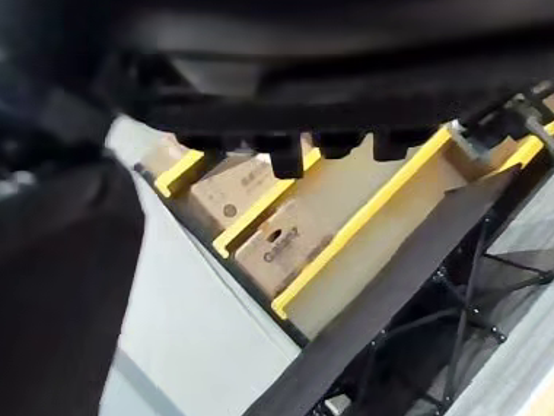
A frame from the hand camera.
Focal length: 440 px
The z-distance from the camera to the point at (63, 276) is 0.06 meters.
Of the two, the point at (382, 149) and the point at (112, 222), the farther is the point at (382, 149).
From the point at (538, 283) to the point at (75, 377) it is 2.01 meters.
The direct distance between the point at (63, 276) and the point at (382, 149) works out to 0.08 meters.
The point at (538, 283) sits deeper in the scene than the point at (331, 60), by 1.69 meters.
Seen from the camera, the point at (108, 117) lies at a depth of 0.06 meters.
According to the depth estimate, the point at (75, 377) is 0.07 meters from the camera.
